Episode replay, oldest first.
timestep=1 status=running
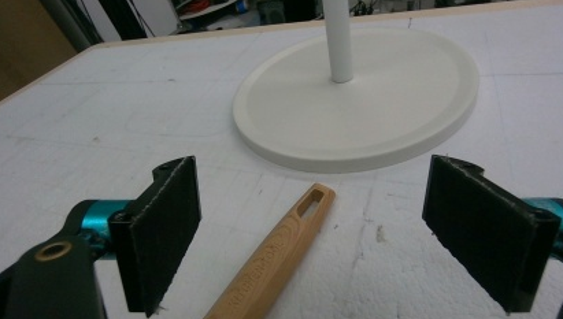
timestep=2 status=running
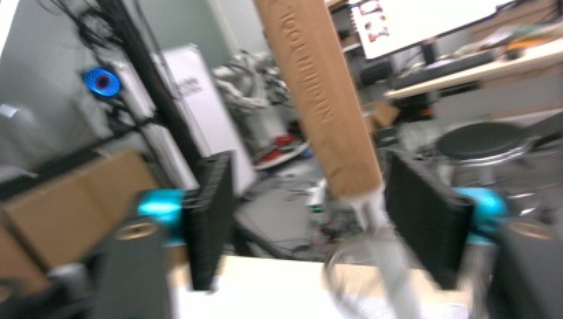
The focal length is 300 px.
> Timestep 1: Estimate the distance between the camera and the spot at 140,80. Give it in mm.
408
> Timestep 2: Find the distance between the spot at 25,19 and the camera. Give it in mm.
2150
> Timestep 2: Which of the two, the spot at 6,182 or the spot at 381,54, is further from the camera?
spot at 381,54
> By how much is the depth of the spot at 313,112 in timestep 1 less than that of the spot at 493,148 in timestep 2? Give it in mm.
733
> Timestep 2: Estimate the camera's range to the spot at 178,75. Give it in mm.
2116
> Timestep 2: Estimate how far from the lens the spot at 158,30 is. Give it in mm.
2830
